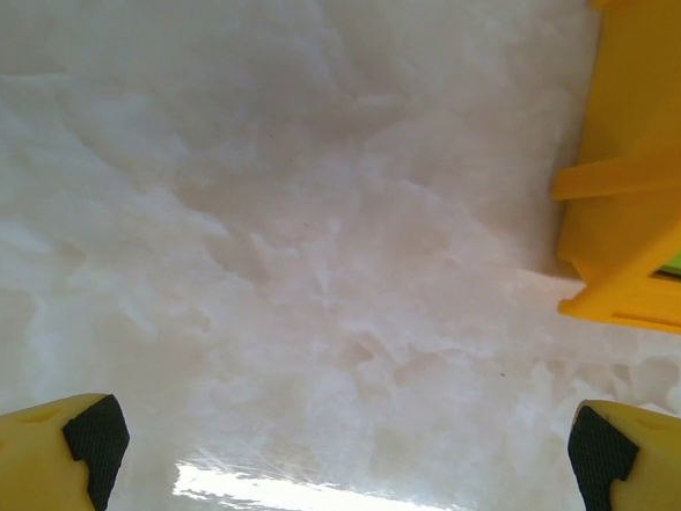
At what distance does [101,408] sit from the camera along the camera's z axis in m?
0.087

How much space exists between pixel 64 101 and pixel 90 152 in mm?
21

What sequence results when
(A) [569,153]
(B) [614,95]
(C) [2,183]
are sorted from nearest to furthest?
(C) [2,183], (B) [614,95], (A) [569,153]

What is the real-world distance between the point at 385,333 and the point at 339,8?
0.139 m

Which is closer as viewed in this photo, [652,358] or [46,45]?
[46,45]

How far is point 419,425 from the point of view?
0.203 meters

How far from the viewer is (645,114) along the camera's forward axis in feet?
0.555

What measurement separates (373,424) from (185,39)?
0.177 metres

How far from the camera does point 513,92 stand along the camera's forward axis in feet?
0.674

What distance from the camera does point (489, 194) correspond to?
205mm

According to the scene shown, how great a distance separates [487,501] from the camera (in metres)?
0.210

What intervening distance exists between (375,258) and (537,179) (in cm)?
8.6

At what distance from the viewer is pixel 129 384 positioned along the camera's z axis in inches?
7.05

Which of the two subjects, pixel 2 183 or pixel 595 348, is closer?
pixel 2 183

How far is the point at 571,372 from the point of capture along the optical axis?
216mm

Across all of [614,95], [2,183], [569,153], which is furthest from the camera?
[569,153]

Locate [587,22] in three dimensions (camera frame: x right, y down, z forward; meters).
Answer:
(0.117, -0.110, 0.212)

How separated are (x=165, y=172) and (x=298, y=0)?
0.292 feet

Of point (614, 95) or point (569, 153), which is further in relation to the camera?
point (569, 153)

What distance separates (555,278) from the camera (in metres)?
0.213

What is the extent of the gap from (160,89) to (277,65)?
0.155 ft

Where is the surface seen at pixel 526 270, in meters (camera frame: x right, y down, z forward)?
(0.086, 0.007, 0.210)

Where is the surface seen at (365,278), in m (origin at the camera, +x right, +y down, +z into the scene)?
(0.011, 0.010, 0.196)
